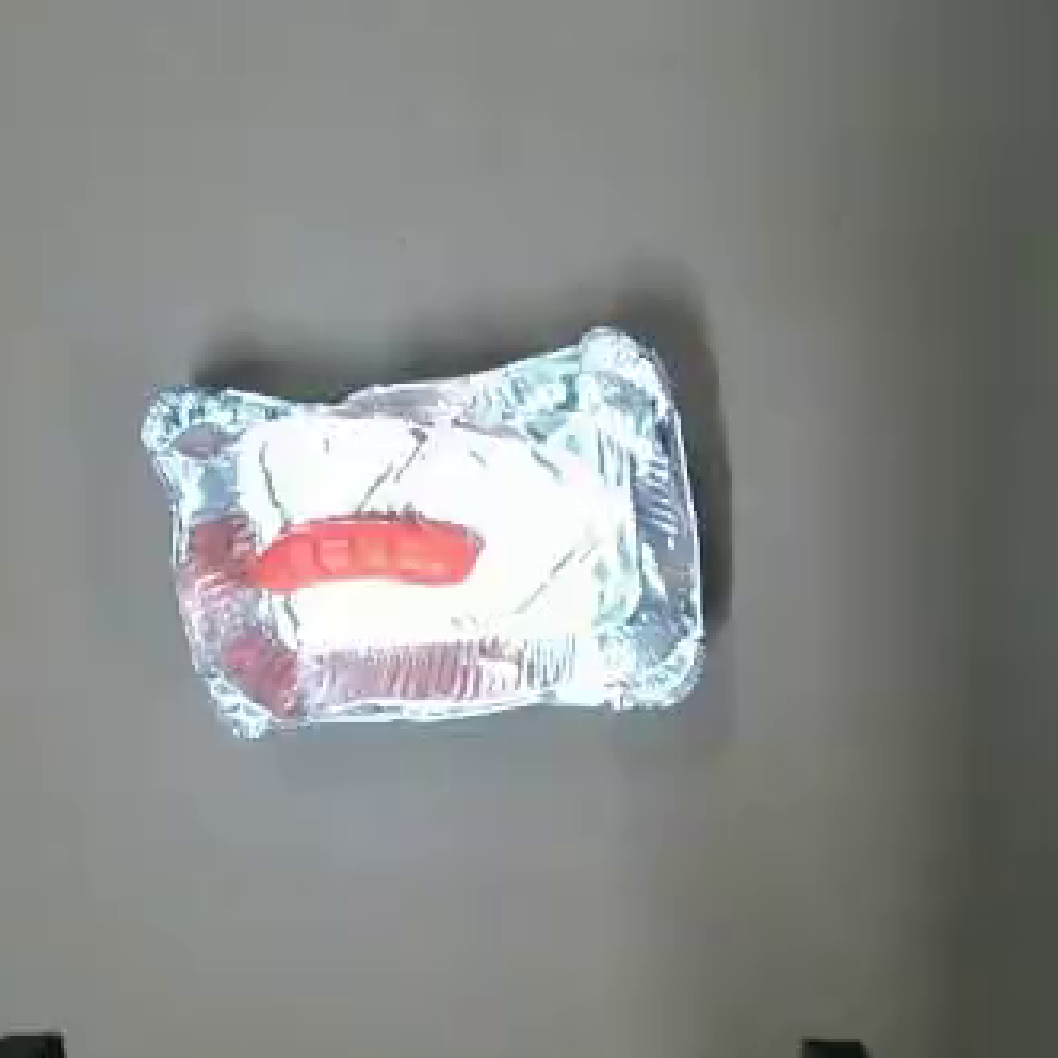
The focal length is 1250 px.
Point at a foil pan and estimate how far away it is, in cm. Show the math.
Location: (647, 666)
Endpoints: (177, 580), (693, 510)
Size in the image = sqrt((693 - 177)^2 + (580 - 510)^2) = 521 px
Real size: about 22.5 cm
Depth = focal length * real size / size in the image = 1250 * 22.5 / 521 = 54.0 cm
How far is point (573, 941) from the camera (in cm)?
62.2
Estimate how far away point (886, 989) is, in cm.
61.2
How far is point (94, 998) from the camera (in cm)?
66.2
